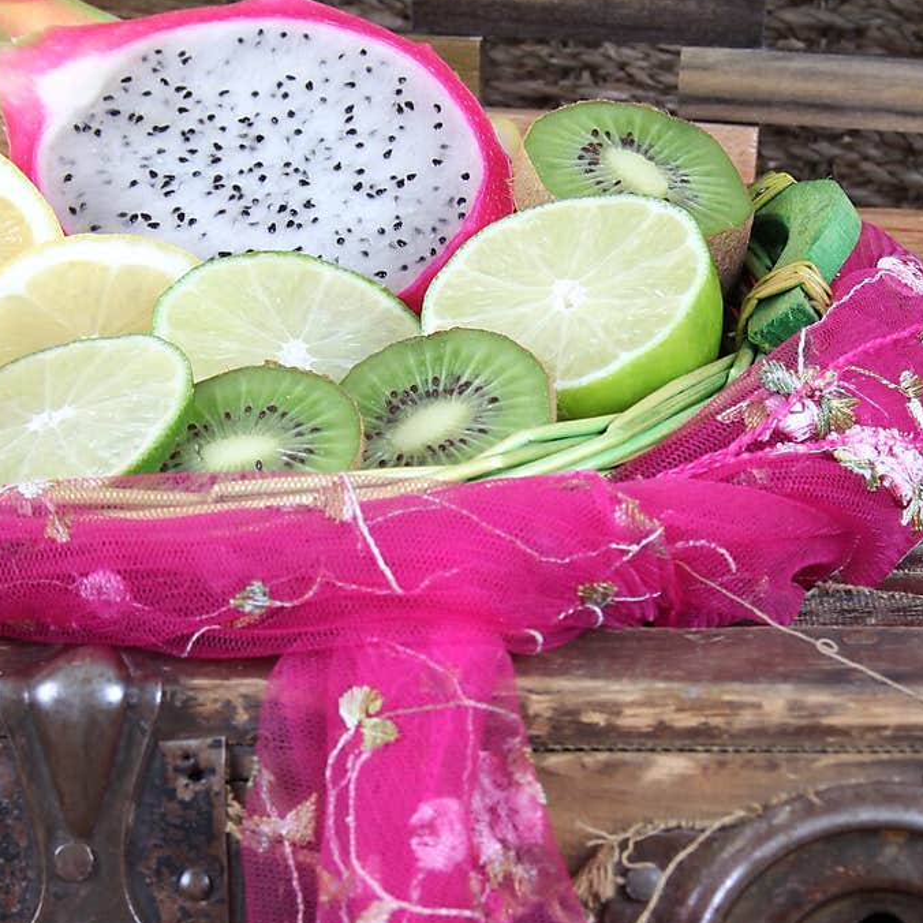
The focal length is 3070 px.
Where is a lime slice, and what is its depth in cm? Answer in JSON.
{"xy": [591, 294], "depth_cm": 60.0}
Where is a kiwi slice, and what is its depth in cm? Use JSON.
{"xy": [645, 167], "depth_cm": 65.1}
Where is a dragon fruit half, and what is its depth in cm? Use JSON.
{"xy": [256, 133], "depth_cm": 65.3}
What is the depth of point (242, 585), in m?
0.521
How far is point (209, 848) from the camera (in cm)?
52.6
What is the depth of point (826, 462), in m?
0.560
